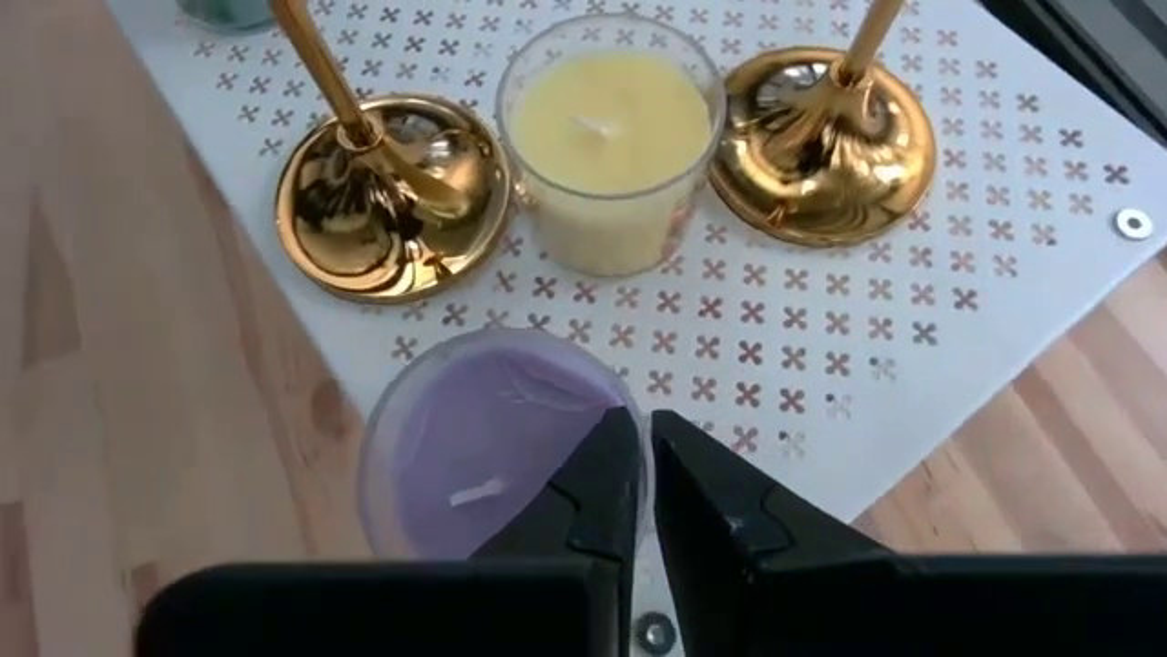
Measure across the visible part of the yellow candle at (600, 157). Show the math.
True span ≈ 5.5 cm
Edges: (571, 266), (629, 50)
Span in the image = sqrt((629 - 571)^2 + (266 - 50)^2) = 224 px
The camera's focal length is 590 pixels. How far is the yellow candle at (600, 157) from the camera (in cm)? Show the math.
Depth = focal length * true span / span in the image = 590 * 5.5 / 224 = 14.5 cm
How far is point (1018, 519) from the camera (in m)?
0.275
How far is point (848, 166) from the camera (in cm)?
15.7
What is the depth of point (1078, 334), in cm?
30.0
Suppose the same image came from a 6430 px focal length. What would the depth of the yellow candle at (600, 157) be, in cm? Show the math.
Depth = focal length * true span / span in the image = 6430 * 5.5 / 224 = 157.9 cm
